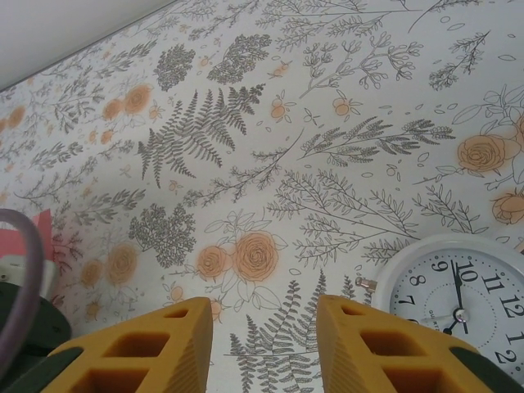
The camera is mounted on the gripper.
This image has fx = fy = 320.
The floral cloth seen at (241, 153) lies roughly 21 cm from the fingertips.
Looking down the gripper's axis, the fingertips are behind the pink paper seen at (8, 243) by 21 cm.
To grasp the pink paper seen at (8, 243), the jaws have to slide left.
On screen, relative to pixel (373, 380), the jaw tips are higher.
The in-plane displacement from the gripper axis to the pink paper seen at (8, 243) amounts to 27 cm to the left and 12 cm down.
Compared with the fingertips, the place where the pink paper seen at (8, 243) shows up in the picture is higher.
